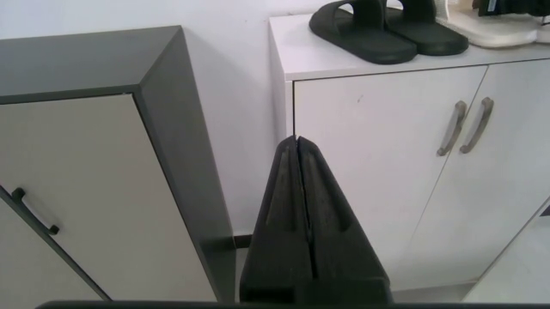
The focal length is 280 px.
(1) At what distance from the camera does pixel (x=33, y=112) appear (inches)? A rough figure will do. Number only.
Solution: 13
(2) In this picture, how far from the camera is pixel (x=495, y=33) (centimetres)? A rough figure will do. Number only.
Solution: 33
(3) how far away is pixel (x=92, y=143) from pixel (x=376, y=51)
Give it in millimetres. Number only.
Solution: 366
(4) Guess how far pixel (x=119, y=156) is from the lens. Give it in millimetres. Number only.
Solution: 371
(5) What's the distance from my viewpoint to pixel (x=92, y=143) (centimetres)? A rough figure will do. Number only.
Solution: 36
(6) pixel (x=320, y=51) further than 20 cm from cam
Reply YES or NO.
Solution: YES
